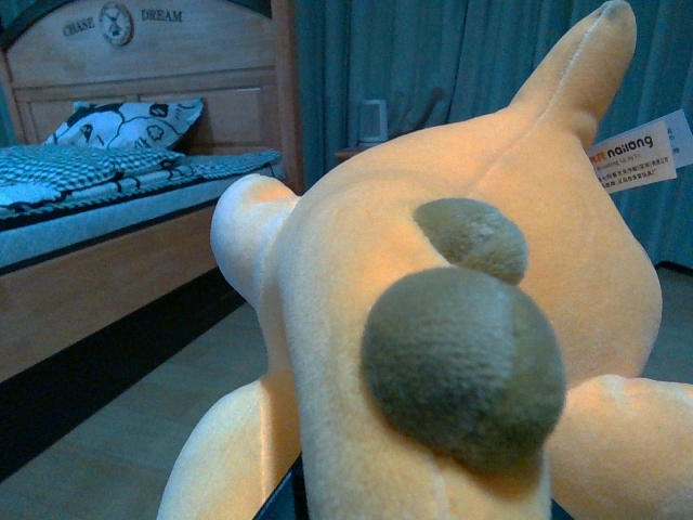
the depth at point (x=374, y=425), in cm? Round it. 6 centimetres
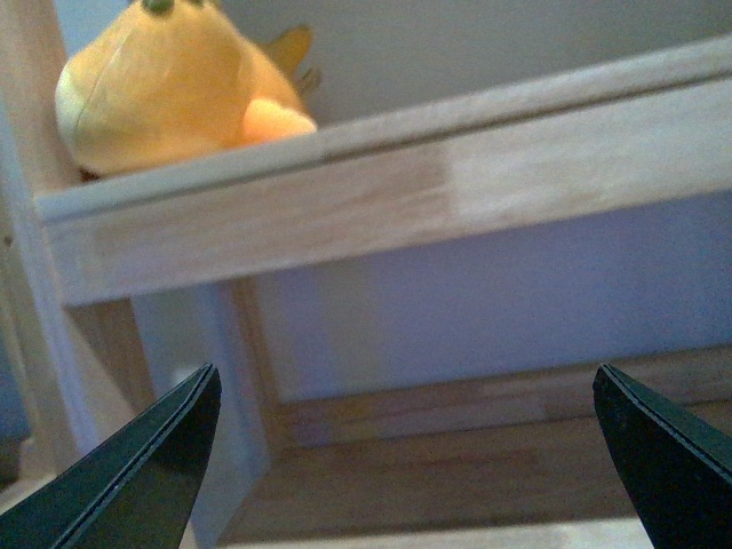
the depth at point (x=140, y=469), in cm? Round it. 7 centimetres
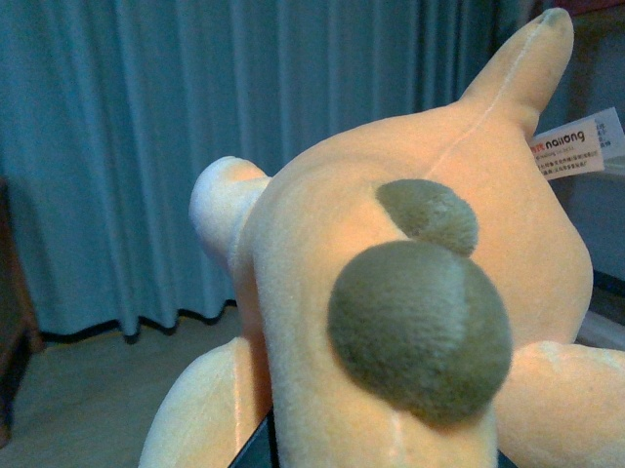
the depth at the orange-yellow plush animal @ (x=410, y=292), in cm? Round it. 5 centimetres
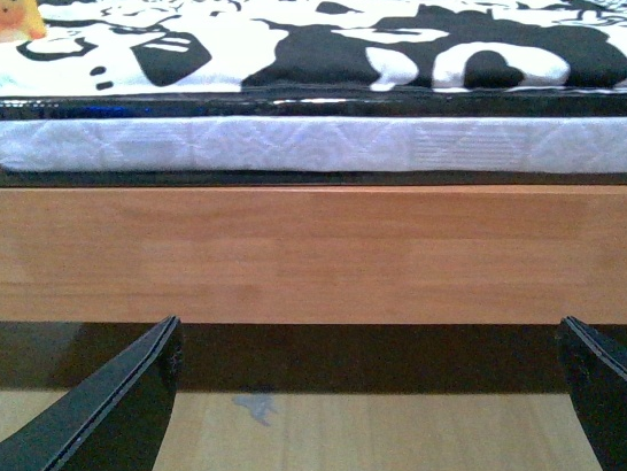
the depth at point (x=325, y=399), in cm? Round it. 71 centimetres
